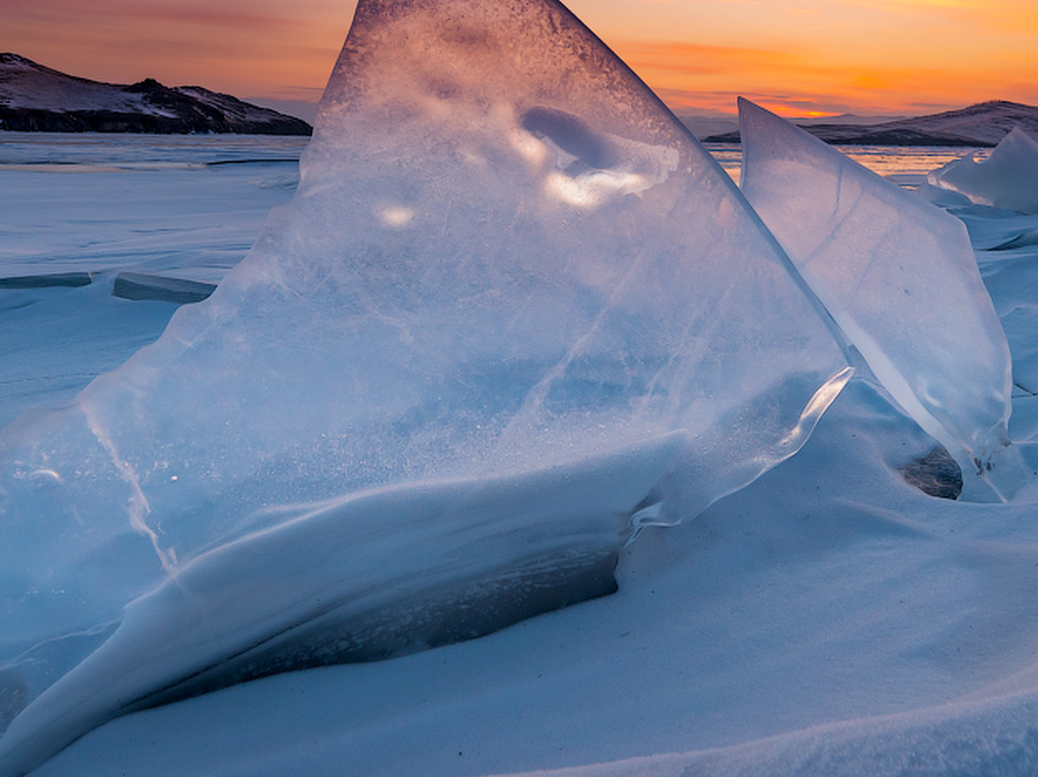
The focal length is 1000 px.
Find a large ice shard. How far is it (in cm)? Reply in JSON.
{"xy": [336, 402], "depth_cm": 97.4}
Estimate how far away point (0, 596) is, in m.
0.836
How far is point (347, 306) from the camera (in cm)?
102.4
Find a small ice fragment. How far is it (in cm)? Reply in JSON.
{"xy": [886, 281], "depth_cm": 136.5}
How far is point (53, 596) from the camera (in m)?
0.845
